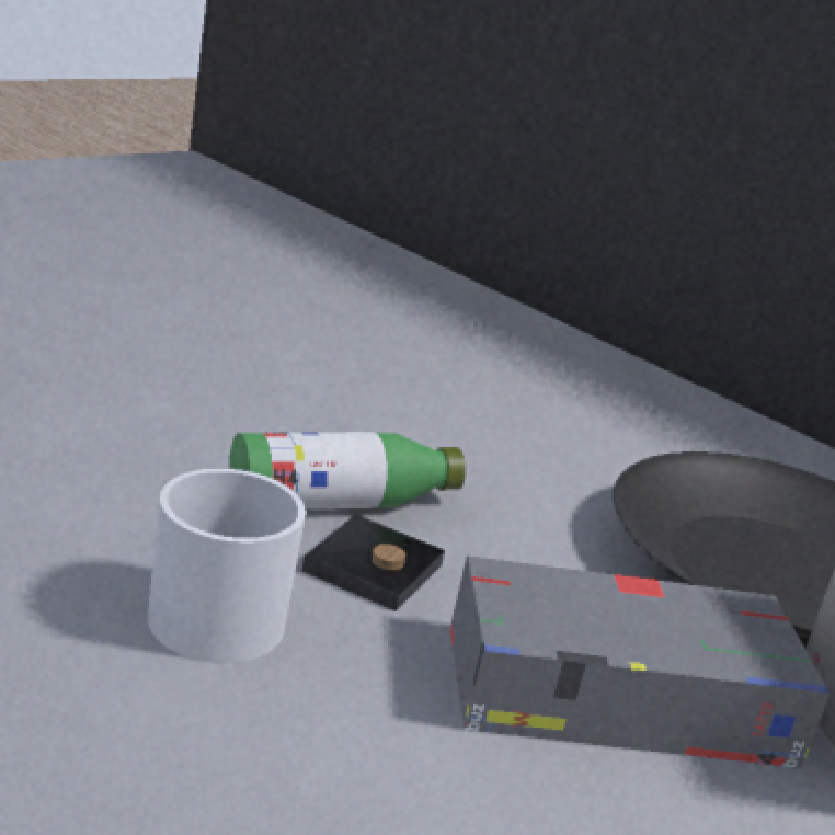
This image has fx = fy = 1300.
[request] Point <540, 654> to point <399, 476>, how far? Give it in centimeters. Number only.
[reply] 22
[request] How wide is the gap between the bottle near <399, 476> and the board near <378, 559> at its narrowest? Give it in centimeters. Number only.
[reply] 1
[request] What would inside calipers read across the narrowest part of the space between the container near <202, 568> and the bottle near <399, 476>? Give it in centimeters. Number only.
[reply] 7
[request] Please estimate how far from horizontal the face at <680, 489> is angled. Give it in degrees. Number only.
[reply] 29
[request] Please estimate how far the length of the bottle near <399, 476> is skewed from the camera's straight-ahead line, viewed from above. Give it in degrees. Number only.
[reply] 64
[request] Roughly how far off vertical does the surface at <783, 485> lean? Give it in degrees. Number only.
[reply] 55
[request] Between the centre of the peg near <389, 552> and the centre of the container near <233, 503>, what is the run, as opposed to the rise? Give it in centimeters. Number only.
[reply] 12
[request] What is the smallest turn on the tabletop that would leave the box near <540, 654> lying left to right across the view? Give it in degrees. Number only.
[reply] 4
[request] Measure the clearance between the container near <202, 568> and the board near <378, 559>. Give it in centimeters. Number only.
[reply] 4
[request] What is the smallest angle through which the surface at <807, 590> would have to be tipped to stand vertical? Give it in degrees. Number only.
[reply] 90
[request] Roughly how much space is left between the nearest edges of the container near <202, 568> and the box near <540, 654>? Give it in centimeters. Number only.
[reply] 10
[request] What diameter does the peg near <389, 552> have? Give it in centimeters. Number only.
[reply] 2
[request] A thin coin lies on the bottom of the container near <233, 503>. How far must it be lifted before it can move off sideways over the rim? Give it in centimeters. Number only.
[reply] 7
